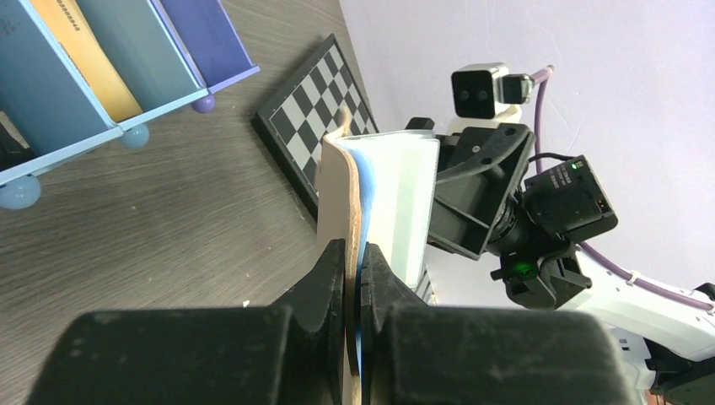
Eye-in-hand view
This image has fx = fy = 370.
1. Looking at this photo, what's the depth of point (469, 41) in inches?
About 28 in.
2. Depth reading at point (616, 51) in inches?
Roughly 25 in.
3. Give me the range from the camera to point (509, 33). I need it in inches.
27 in, roughly.
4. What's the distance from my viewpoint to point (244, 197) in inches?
Point (244, 197) sits about 14 in away.
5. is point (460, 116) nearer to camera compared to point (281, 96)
yes
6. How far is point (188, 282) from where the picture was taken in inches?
The camera is 11 in from point (188, 282).
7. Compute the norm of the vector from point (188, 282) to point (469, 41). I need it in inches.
My estimate is 26 in.
